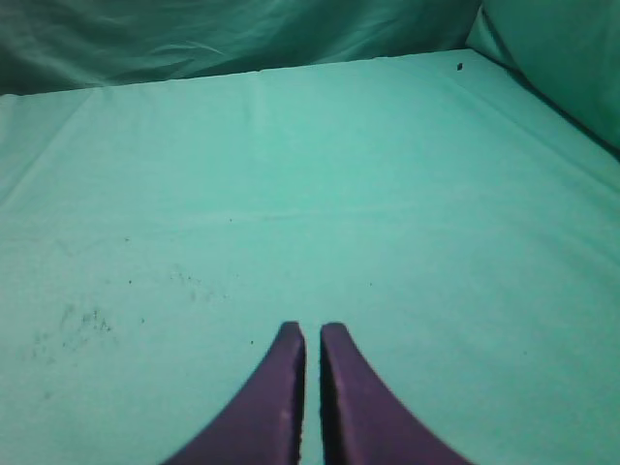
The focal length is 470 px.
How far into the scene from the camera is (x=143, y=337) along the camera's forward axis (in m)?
0.310

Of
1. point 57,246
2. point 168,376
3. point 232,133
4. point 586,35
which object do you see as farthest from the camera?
point 232,133

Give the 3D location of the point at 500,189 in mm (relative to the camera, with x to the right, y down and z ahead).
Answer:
(158, -22, 400)

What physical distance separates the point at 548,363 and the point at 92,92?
2.125 feet

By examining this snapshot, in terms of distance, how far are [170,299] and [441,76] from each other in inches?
17.41

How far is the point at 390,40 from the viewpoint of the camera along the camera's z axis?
0.690 metres

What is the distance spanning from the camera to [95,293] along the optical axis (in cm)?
34.7

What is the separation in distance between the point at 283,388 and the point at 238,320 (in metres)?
0.237

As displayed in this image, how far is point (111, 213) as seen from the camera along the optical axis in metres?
0.426

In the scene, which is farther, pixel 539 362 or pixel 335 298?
pixel 335 298

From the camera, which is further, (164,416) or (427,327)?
(427,327)

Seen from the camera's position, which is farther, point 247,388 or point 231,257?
point 231,257

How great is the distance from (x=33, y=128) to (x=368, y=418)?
641mm

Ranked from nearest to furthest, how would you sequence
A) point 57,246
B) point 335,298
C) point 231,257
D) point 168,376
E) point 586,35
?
point 168,376 → point 335,298 → point 231,257 → point 57,246 → point 586,35

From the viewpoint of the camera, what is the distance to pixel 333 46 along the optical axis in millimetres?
697

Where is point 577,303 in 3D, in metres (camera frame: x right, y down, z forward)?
(0.165, 0.055, 0.298)

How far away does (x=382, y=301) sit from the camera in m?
0.314

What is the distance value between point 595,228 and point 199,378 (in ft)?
0.969

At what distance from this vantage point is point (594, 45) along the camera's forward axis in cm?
43.7

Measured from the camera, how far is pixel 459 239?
35.6 cm

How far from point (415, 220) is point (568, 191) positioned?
12.8cm

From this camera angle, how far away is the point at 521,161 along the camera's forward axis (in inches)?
16.95

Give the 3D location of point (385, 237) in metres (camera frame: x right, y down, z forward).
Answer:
(0.056, 0.017, 0.365)
